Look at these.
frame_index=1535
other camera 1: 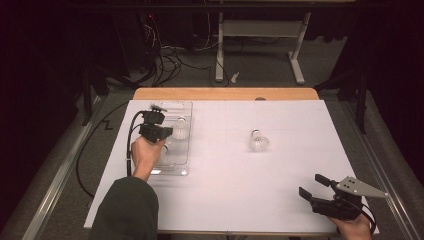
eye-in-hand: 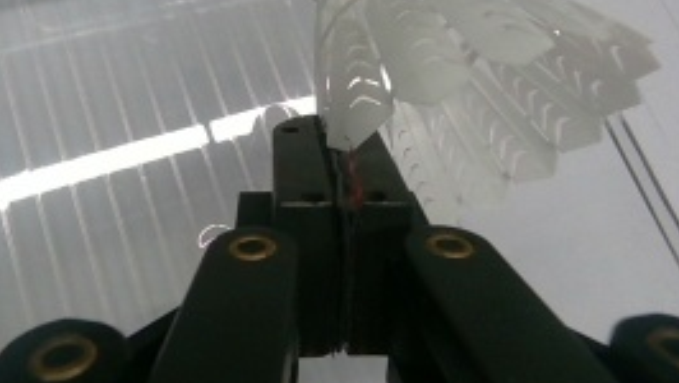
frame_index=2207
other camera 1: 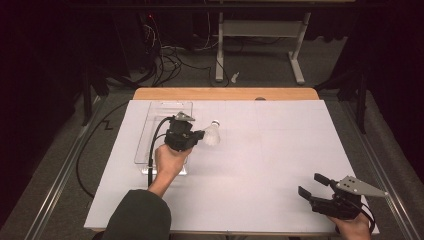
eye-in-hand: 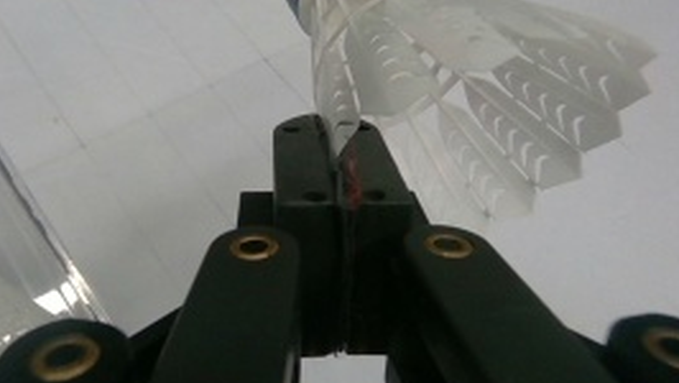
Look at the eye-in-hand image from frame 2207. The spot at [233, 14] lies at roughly 26.3 centimetres from the camera.
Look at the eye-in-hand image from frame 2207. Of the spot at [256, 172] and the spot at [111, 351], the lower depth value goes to the spot at [111, 351].
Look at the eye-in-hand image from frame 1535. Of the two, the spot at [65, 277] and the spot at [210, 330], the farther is the spot at [65, 277].
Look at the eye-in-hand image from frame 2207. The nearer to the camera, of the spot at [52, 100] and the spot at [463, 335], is the spot at [463, 335].
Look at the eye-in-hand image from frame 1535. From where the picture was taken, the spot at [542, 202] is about 19.7 centimetres away.
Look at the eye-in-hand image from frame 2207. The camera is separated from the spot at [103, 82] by 22.7 centimetres.
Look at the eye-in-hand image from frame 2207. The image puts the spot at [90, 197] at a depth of 20.2 centimetres.
